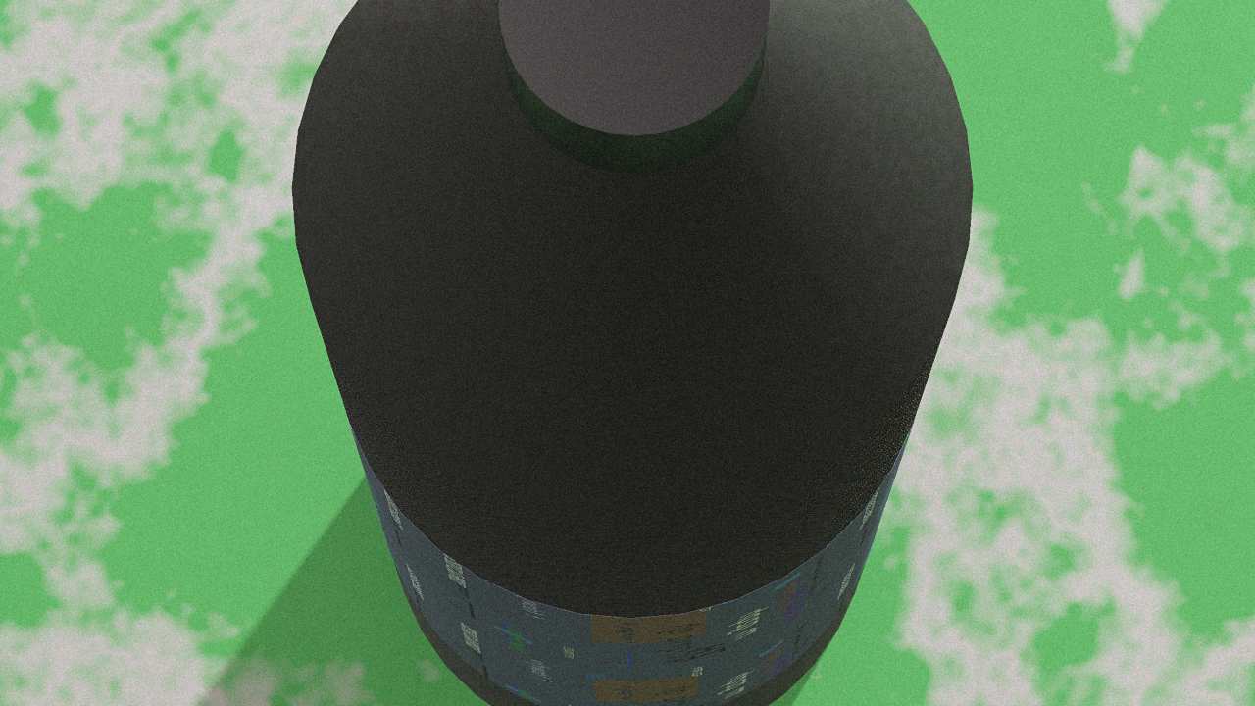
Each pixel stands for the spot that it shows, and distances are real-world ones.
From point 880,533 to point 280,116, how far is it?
0.450ft

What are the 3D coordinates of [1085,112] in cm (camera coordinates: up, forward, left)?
(4.5, 77.8, -8.6)

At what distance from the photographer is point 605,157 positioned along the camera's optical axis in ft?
1.524

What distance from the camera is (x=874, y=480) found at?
1.919ft

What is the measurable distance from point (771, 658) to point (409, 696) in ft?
0.308

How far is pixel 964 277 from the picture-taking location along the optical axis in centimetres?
77.1

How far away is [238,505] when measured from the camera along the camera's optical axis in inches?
29.97

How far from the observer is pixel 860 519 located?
60.9cm

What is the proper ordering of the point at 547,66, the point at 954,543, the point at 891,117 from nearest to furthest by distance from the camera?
1. the point at 547,66
2. the point at 891,117
3. the point at 954,543

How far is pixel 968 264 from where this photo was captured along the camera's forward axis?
77.1 cm

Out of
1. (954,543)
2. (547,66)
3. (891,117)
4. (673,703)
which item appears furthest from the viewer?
(954,543)

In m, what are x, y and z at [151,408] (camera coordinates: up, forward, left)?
(-0.010, 0.765, 0.088)

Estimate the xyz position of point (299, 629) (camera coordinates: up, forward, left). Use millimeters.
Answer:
(-50, 756, 60)

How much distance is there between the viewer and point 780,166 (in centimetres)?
48.8

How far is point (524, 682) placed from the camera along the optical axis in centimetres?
69.3

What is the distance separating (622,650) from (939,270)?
0.414ft

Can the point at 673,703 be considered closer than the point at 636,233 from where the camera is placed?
No

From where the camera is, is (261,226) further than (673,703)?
Yes

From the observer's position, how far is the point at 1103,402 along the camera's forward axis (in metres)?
0.766

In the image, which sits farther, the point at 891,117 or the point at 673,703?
the point at 673,703

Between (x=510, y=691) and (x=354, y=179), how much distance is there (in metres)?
0.213

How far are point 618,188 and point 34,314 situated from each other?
314 mm

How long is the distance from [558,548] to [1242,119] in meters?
0.269
